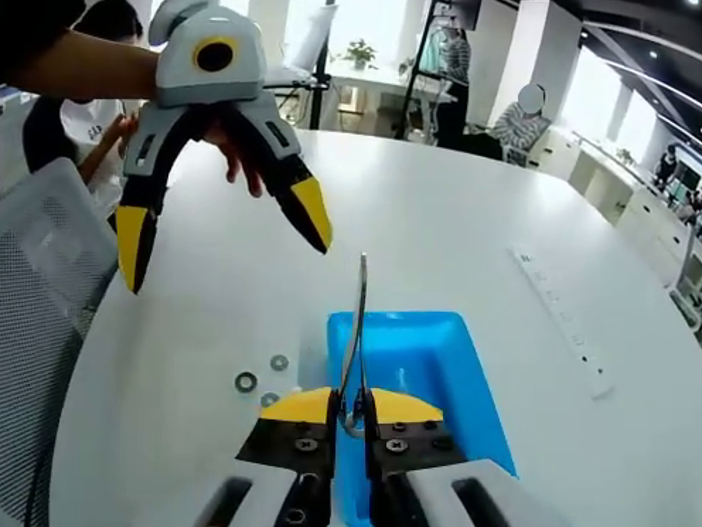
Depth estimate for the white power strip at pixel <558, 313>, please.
35.4 cm
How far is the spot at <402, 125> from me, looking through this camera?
207.1 cm
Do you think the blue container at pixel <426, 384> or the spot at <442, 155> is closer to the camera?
the blue container at pixel <426, 384>
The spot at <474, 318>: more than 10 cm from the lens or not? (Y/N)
Y
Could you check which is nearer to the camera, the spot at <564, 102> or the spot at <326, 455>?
the spot at <326, 455>
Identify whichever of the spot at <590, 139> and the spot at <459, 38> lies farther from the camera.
the spot at <590, 139>
